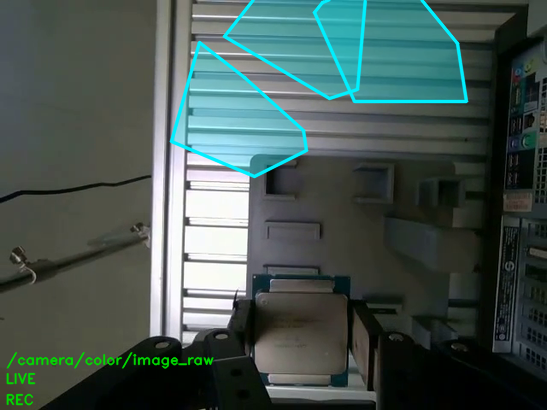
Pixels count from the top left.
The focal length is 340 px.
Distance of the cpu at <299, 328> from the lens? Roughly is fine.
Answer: 16 centimeters.
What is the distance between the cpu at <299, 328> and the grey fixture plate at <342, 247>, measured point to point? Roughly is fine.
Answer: 21 centimeters.
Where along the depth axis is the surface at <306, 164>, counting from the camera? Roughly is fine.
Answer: 36 centimeters.
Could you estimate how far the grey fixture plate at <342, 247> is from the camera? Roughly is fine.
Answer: 36 centimeters.
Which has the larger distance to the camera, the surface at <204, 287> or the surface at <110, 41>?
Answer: The surface at <110, 41>.
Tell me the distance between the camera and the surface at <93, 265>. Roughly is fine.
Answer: 123 centimeters.
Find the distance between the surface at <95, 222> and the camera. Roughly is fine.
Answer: 122 centimeters.
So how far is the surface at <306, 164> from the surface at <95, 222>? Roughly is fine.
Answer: 110 centimeters.
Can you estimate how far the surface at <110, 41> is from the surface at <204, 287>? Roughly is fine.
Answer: 118 centimeters.
